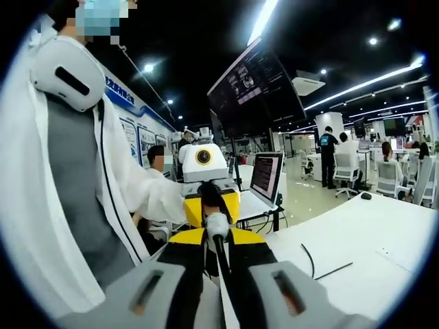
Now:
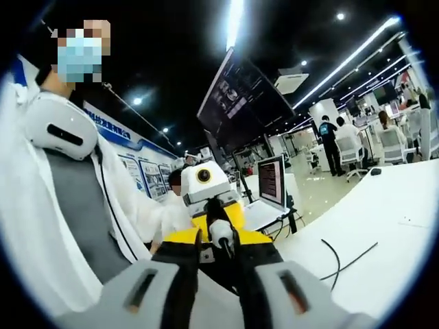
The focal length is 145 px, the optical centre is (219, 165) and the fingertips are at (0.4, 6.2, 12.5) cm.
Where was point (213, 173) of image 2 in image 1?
[214, 156]
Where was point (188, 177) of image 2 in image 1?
[187, 155]
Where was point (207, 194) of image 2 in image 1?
[203, 176]
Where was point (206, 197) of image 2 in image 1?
[201, 179]
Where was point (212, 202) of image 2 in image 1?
[207, 186]
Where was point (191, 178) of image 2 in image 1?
[189, 156]
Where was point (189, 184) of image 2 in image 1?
[186, 161]
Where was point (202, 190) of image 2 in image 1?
[198, 171]
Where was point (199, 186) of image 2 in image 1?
[196, 166]
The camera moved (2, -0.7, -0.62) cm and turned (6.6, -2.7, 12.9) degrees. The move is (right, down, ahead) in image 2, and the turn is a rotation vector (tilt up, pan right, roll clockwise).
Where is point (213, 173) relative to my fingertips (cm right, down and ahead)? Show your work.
In image 1: (214, 156)
Lens distortion: small
Corrected for the turn = (214, 156) rotated by (-6.6, 2.7, -12.9) degrees = (221, 173)
Parallax in x = 221 - 213 = 8 px, too small to triangulate
Depth: about 25.3 cm
Right of the camera = (x - centre x) * depth / focal length = (213 - 219) * 25.3 / 145 = -1.0 cm
Down from the camera = (y - centre y) * depth / focal length = (173 - 165) * 25.3 / 145 = 1.4 cm
Offset = (right, down, depth) - fingertips = (-1.0, 1.4, 25.3) - (0.4, 6.2, 12.5) = (-1.4, -4.8, 12.8) cm
Between the fingers? no
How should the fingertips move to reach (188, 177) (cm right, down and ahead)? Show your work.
In image 1: (187, 155)
Lens distortion: too large to triangulate
Depth: about 25.5 cm
Right of the camera = (x - centre x) * depth / focal length = (188 - 219) * 25.5 / 145 = -5.5 cm
Down from the camera = (y - centre y) * depth / focal length = (177 - 165) * 25.5 / 145 = 2.1 cm
Offset = (right, down, depth) - fingertips = (-5.5, 2.1, 25.5) - (0.4, 6.2, 12.5) = (-5.9, -4.1, 13.0) cm
Between the fingers? no
